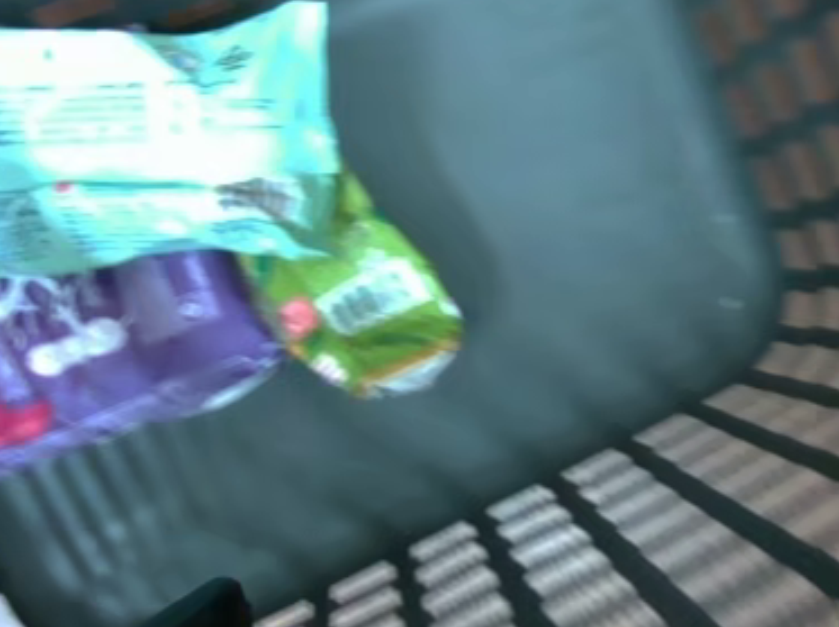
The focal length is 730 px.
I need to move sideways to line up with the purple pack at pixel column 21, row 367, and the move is 17 centimeters left.
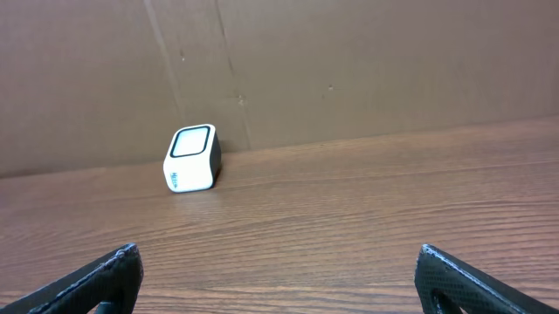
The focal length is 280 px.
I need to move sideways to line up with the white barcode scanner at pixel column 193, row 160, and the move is 15 centimeters left.
